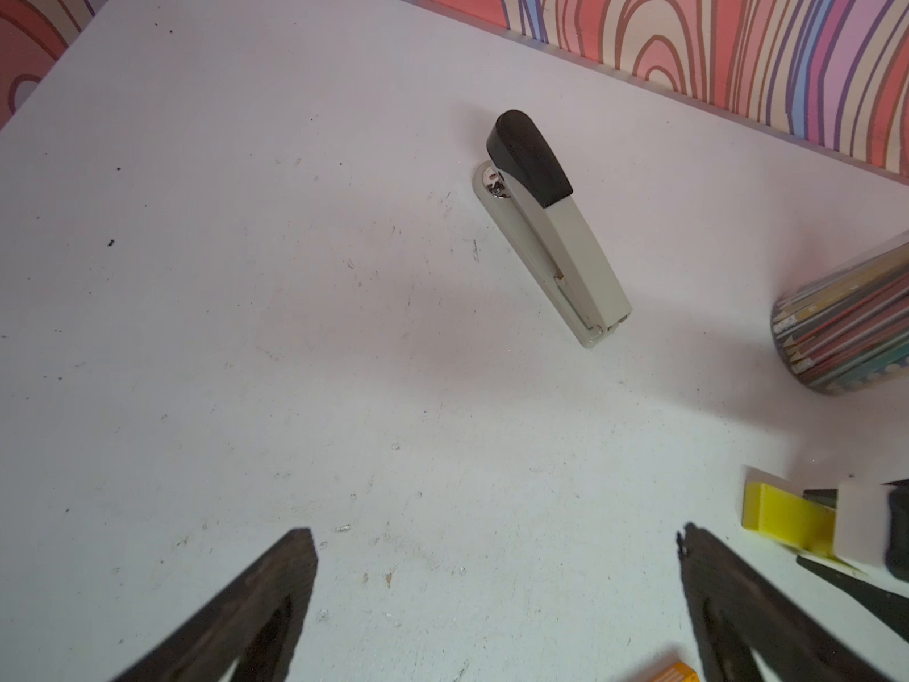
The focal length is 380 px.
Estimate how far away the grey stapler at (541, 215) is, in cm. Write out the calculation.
Physical span ≈ 13.9 cm
Endpoints: (490, 134), (614, 330)
Span in pixels = √((614 - 490)² + (330 - 134)²) = 232 px
Distance = focal length · physical span / span in pixels = 380 · 13.9 / 232 = 22.8 cm
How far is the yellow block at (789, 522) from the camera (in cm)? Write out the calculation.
Physical span ≈ 3.0 cm
Endpoints: (782, 543), (799, 496)
Span in pixels = √((799 - 782)² + (543 - 496)²) = 50 px
Distance = focal length · physical span / span in pixels = 380 · 3.0 / 50 = 22.8 cm
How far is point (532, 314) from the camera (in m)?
0.27
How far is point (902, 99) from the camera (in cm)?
35.4
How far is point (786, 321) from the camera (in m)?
0.29
